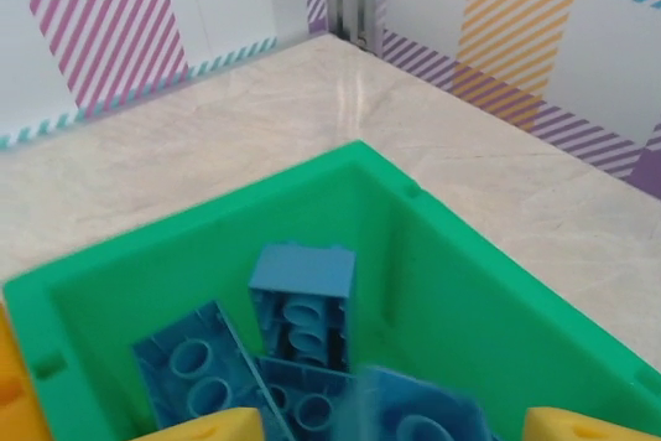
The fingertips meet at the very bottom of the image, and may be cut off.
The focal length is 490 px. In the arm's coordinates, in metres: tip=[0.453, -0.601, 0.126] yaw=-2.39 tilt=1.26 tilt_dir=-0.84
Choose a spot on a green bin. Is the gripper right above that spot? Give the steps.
Green bin: pixel (435, 260)
Going straight down, the gripper lands: below the image
Offset right in the image: about 0.016 m
Offset up in the image: about 0.071 m
Image right, in the arm's axes = (cos(yaw), sin(yaw)) = (cos(-2.39), sin(-2.39)) = (-0.731, -0.683)
Image up, in the arm's axes = (-sin(yaw), cos(yaw)) = (0.683, -0.731)
Move = offset right * image right + offset up * image up = 0.016 * (-0.731, -0.683) + 0.071 * (0.683, -0.731) = (0.037, -0.063) m
Target = tip + move = (0.453, -0.601) + (0.037, -0.063) = (0.490, -0.664) m
Distance to move = sqrt(0.037^2 + (-0.063)^2) = 0.073 m
Lined up (within 0.02 m)? 0.073 >= 0.02, so no
